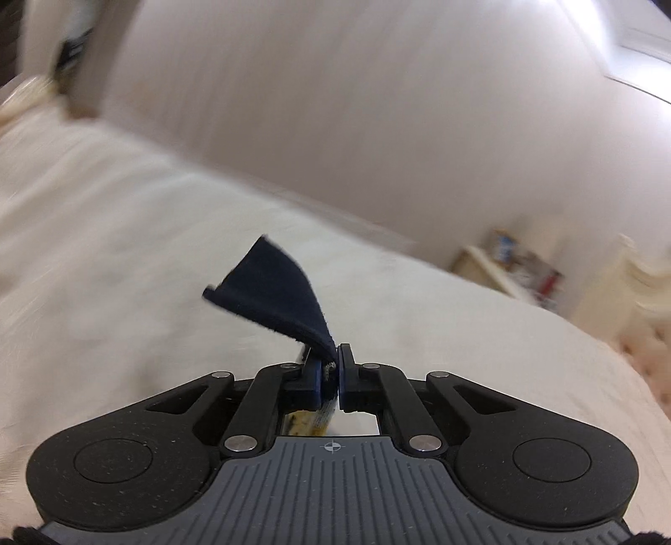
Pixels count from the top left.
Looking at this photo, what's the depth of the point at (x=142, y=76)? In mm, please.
About 821 mm
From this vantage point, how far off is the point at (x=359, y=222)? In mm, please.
About 1297 mm
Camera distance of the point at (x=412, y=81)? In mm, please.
About 929 mm
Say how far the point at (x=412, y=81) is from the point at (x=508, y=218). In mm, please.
About 796 mm
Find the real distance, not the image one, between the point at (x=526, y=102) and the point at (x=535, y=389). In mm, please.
About 1149 mm
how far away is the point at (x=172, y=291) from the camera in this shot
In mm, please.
About 267 mm
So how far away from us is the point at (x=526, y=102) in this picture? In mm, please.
About 968 mm
